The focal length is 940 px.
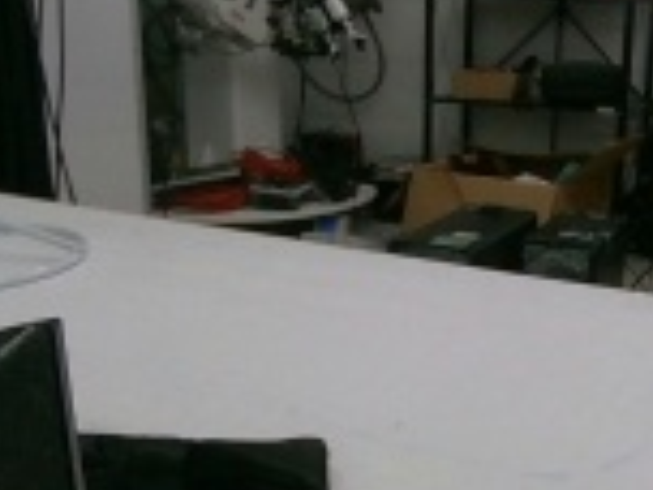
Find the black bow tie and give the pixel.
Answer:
[199, 479]

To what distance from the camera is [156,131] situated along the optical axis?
2971mm

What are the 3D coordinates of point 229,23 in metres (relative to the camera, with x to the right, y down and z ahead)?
(-0.277, -0.646, 2.843)

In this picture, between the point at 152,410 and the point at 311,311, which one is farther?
the point at 311,311

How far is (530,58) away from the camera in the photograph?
3.30 metres

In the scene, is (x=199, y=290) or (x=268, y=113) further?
(x=268, y=113)

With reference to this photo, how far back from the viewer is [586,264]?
172.7cm

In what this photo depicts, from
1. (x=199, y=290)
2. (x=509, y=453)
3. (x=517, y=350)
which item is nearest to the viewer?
(x=509, y=453)

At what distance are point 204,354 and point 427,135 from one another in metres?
2.93

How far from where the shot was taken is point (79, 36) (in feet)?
7.34

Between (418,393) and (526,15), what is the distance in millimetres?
3143

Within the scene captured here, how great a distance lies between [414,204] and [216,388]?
2.39 meters

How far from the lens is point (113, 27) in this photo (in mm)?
2320

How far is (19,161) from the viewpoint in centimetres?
131.0

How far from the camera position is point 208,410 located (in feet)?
1.05

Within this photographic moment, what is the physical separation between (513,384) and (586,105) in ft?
9.07

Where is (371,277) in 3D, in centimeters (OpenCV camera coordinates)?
(2.4, 1.7, 47.7)

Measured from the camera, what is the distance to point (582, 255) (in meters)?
1.73
